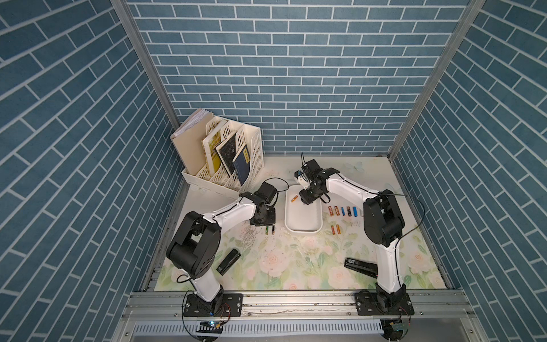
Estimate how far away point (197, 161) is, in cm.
100.9
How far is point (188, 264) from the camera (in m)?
0.461
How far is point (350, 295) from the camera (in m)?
0.787
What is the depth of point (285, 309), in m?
0.746
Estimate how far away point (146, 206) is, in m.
0.867
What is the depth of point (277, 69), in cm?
88.7
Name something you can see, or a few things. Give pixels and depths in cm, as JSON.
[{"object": "beige paper folder", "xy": [187, 139], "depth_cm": 90.4}, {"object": "yellow cover book", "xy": [209, 143], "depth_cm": 91.6}, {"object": "aluminium base rail", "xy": [150, 306], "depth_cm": 76.3}, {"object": "black cover book", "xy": [225, 151], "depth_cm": 99.3}, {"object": "dark blue book", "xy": [241, 164], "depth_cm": 99.6}]
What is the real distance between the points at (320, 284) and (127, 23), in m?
1.179
